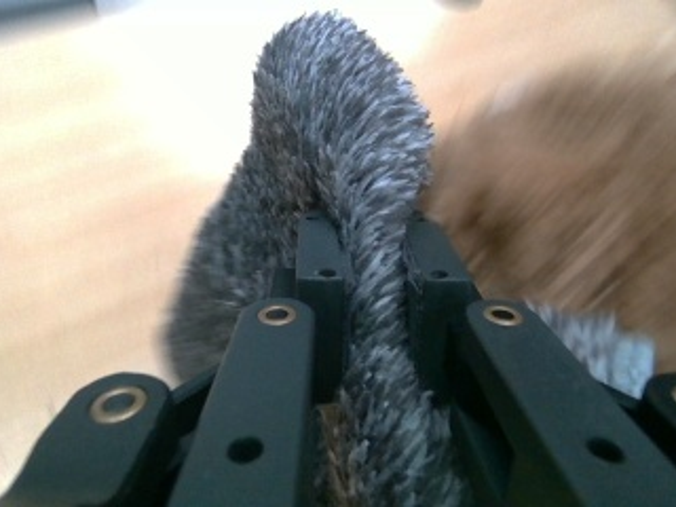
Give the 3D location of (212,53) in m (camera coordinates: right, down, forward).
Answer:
(-0.087, -0.138, 0.314)

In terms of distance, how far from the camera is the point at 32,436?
0.17 meters

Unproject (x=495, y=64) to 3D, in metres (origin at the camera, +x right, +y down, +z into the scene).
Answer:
(0.110, -0.133, 0.321)

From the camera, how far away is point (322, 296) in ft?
0.28

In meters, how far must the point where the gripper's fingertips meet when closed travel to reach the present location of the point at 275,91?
0.05

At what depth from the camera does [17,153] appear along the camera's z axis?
25.6 cm

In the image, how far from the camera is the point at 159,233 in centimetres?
22.9

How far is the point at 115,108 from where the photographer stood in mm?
279

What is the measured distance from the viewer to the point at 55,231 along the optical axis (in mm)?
228

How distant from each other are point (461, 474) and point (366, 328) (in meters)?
0.03

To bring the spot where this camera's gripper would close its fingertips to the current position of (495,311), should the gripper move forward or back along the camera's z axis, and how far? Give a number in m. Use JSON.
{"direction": "back", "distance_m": 0.029}

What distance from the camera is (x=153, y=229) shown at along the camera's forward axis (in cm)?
23.1

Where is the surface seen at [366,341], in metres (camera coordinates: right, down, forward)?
(0.006, 0.017, 0.090)

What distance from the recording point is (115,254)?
0.22m

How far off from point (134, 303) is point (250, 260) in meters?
0.11

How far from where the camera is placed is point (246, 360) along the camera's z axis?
6.6cm

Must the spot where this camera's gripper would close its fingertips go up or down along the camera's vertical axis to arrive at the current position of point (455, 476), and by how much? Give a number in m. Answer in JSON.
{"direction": "down", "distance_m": 0.042}

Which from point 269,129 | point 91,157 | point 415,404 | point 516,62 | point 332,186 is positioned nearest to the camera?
point 415,404

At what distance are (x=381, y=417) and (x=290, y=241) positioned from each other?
2.28 inches

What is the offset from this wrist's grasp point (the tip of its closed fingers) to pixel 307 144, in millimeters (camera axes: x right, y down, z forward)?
(-11, -22, 5)

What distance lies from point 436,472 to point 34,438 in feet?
0.55

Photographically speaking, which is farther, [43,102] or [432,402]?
[43,102]

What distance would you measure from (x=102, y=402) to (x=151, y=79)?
285 millimetres

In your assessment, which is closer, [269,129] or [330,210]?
[330,210]

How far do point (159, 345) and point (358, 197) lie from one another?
5.37 inches

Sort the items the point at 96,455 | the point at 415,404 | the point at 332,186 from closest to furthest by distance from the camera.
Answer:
the point at 96,455 → the point at 415,404 → the point at 332,186

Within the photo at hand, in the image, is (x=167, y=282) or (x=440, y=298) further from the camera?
(x=167, y=282)
